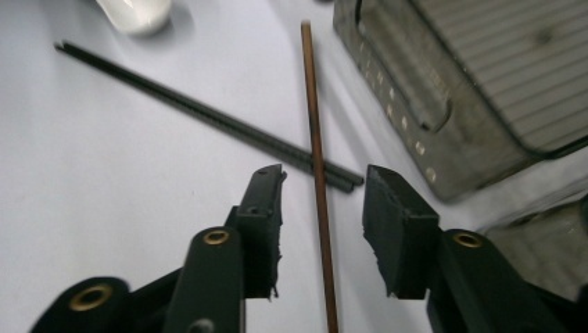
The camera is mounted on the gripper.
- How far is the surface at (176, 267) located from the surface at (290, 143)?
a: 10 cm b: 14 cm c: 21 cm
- a
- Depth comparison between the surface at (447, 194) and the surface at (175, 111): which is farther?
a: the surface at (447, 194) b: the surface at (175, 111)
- b
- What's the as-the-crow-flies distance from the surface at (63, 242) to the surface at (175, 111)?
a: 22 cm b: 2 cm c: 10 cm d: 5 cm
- c
